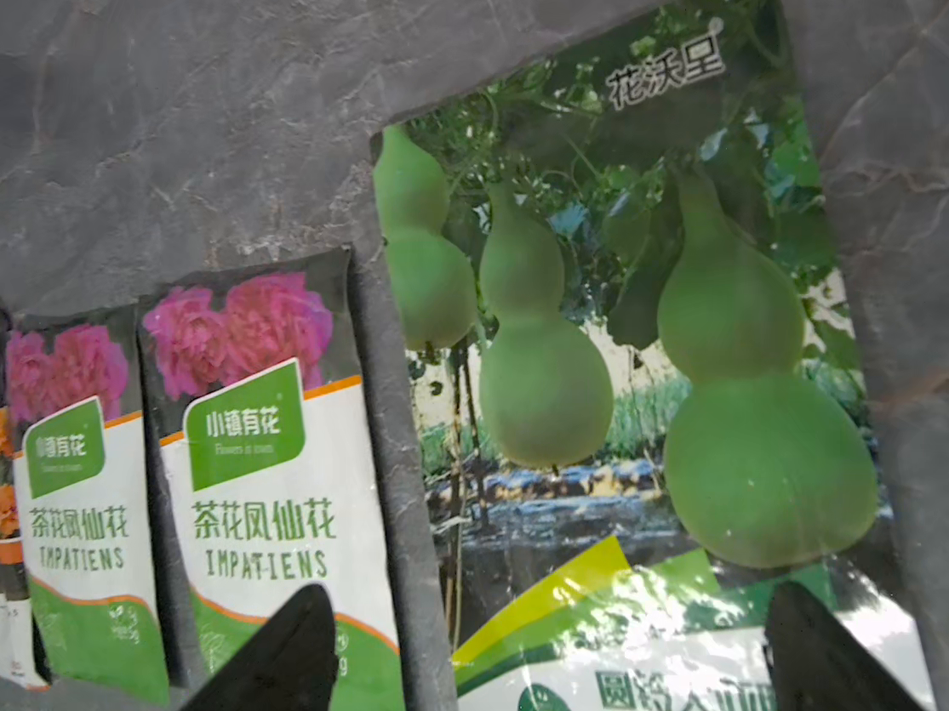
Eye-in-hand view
Is the flower-field packet at (x=73, y=363) found on the right side of the jaws from the camera's view?
(a) No (b) Yes
-> a
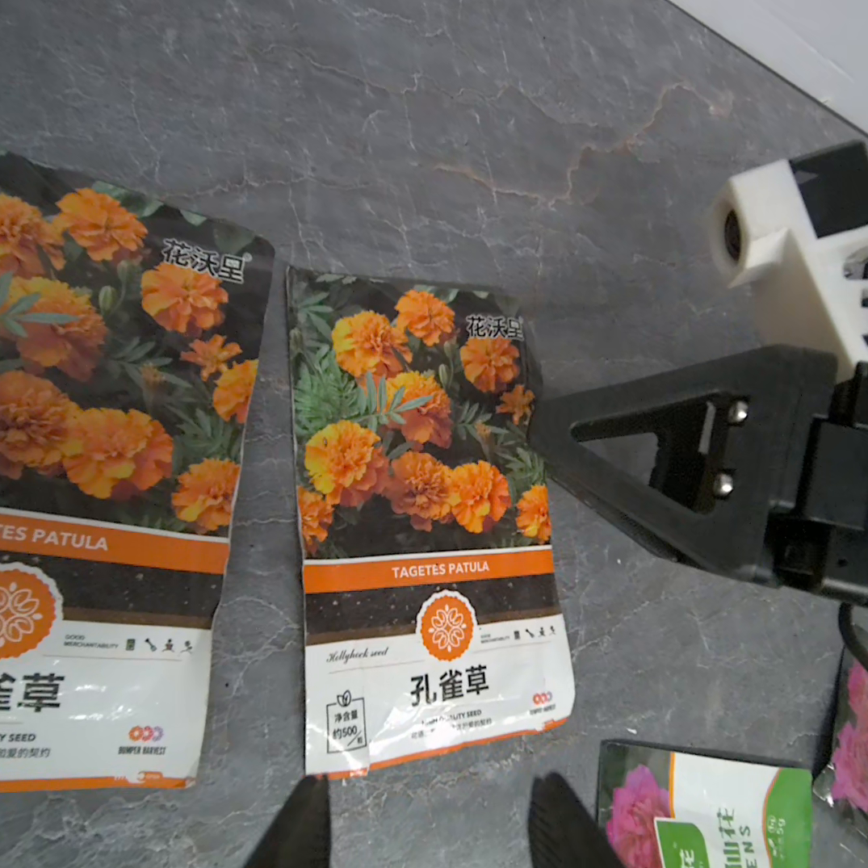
Is the green packet at (x=705, y=823) found on the right side of the jaws from the camera's view?
(a) Yes (b) No
-> a
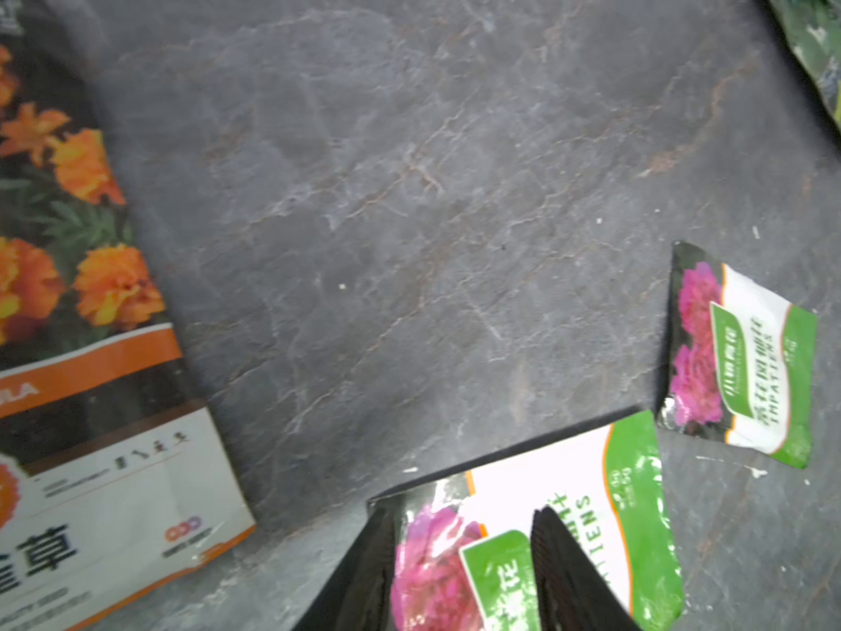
Is the green-white packet at (x=740, y=334) found on the right side of the jaws from the camera's view?
(a) No (b) Yes
-> b
